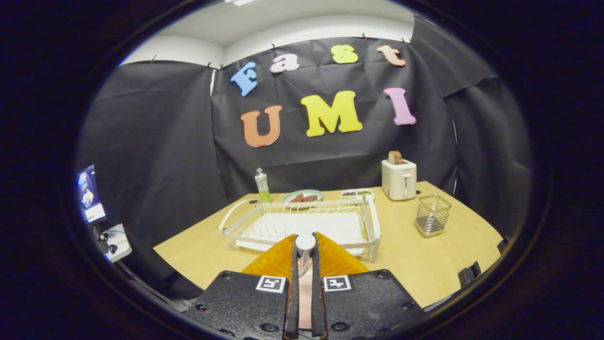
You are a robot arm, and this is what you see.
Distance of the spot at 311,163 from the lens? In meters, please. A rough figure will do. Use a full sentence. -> The depth of the spot at 311,163 is 0.95 m.
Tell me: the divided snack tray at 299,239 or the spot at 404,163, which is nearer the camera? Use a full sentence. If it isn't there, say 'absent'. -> absent
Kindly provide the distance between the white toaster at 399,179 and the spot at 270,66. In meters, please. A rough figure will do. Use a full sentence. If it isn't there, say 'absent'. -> Measured in 3D, the distance from the white toaster at 399,179 to the spot at 270,66 is 1.22 m.
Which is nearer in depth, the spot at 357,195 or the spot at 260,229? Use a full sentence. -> Of the two, the spot at 357,195 and the spot at 260,229, the one nearest the camera is the spot at 260,229.
